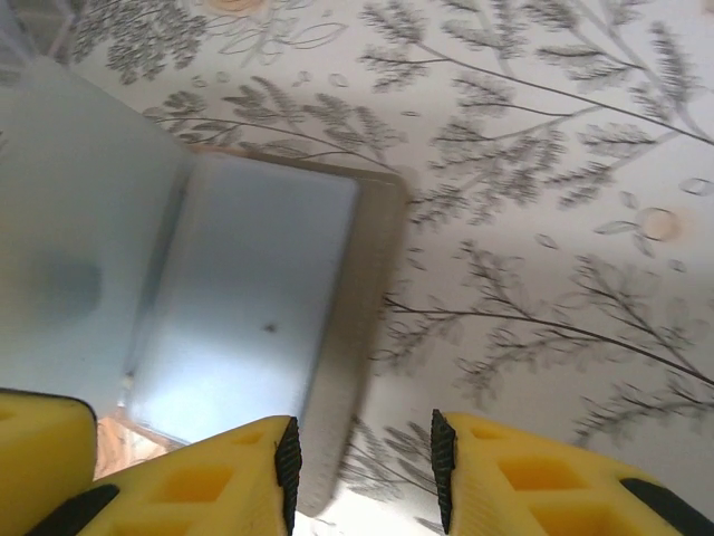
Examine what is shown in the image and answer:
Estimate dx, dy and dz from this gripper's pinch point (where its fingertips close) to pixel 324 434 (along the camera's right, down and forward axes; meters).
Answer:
(-0.012, 0.016, 0.040)

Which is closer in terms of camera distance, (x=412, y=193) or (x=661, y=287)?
(x=661, y=287)

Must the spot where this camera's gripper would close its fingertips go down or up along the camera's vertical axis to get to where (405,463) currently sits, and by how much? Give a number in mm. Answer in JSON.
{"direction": "down", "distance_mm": 21}

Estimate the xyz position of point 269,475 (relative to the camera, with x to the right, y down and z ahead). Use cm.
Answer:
(-1.5, 3.4, 7.2)

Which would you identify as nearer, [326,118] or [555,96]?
[555,96]

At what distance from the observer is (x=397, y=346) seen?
0.429ft

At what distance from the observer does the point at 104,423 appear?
0.157 meters

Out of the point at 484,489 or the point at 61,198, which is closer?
the point at 484,489

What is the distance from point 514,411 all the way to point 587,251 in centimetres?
4.8

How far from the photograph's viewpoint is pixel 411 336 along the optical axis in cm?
13.0

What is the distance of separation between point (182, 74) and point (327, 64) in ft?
0.202

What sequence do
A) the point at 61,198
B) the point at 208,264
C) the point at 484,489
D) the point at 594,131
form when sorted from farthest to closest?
1. the point at 208,264
2. the point at 594,131
3. the point at 61,198
4. the point at 484,489

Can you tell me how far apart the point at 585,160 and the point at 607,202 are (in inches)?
0.54

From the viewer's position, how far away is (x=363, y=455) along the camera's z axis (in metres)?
0.129

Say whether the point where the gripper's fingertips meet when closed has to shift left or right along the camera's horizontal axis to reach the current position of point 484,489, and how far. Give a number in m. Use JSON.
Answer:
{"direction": "right", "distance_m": 0.016}

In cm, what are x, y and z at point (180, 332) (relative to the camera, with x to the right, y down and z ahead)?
(-6.0, 2.1, 14.3)

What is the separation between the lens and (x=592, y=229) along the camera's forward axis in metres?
0.119

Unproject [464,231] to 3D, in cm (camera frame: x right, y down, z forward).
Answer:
(3.1, -1.1, 12.9)

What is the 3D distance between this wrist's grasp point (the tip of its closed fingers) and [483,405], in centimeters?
4.4

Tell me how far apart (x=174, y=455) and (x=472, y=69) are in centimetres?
13.1

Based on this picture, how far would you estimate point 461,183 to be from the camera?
132 mm

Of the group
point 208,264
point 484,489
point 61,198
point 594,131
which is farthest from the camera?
point 208,264

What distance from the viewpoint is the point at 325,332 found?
13.5 cm

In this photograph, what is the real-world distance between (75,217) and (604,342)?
5.41 inches

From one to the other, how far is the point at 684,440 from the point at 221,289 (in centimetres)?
13.5

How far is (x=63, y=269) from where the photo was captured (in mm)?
106

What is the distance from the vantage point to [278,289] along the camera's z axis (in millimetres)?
135
